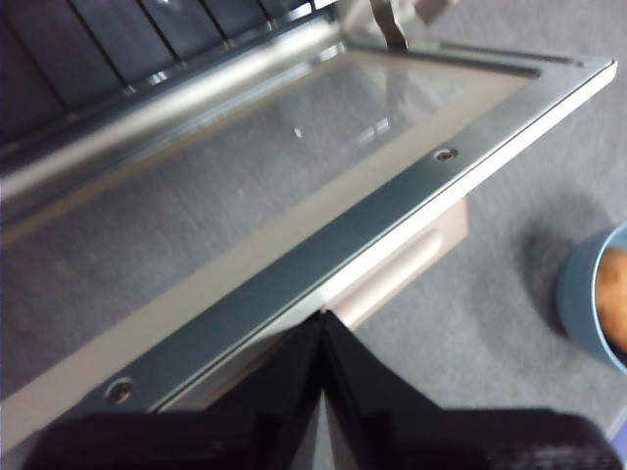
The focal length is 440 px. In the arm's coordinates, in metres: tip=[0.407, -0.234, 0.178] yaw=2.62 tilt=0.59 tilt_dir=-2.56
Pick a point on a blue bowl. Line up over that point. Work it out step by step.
Blue bowl: pixel (578, 273)
Going straight down, the gripper lands at: (248, 324)
Offset right in the picture ≈ 0.252 m
Offset up in the picture ≈ 0.034 m
Picture right, in the arm's axes = (cos(yaw), sin(yaw)) = (cos(2.62), sin(2.62)) = (-0.867, 0.498)
Picture up, in the arm's axes = (-sin(yaw), cos(yaw)) = (-0.498, -0.867)
Move = offset right × picture right + offset up × picture up = 0.252 × (-0.867, 0.498) + 0.034 × (-0.498, -0.867) = (-0.235, 0.096) m
New position = tip + move = (0.407, -0.234) + (-0.235, 0.096) = (0.172, -0.138) m
Length of the move = √((-0.235)² + 0.096²) = 0.254 m
Lined up before the move (within 0.02 m)? 0.254 ≥ 0.02, so no
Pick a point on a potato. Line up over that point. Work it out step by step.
Potato: pixel (610, 299)
Going straight down, the gripper lands at: (248, 324)
Offset right in the picture ≈ 0.278 m
Offset up in the picture ≈ 0.014 m
Picture right, in the arm's axes = (cos(yaw), sin(yaw)) = (cos(2.62), sin(2.62)) = (-0.867, 0.498)
Picture up, in the arm's axes = (-sin(yaw), cos(yaw)) = (-0.498, -0.867)
Move = offset right × picture right + offset up × picture up = 0.278 × (-0.867, 0.498) + 0.014 × (-0.498, -0.867) = (-0.248, 0.126) m
New position = tip + move = (0.407, -0.234) + (-0.248, 0.126) = (0.159, -0.108) m
Length of the move = √((-0.248)² + 0.126²) = 0.278 m
Lined up before the move (within 0.02 m)? 0.278 ≥ 0.02, so no
